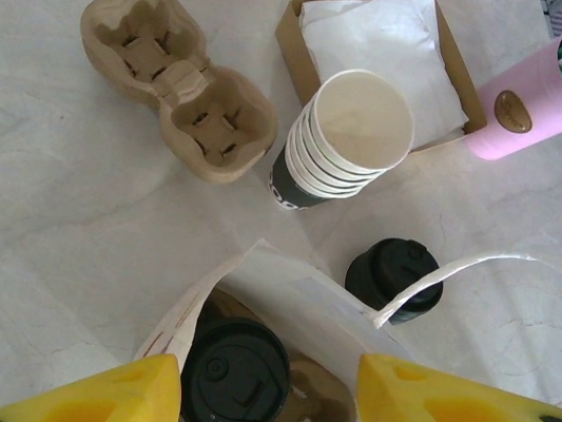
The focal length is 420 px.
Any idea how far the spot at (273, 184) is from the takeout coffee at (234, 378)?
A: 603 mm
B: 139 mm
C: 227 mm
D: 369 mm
C
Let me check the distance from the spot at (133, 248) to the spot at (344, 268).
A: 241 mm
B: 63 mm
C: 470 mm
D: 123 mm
A
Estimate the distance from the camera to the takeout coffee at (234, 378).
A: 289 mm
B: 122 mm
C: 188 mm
A
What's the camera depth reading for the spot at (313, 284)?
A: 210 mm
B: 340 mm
A
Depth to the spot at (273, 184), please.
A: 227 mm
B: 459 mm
B
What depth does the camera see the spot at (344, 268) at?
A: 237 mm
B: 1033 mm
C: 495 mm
C
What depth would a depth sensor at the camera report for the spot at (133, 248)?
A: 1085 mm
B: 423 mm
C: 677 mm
B
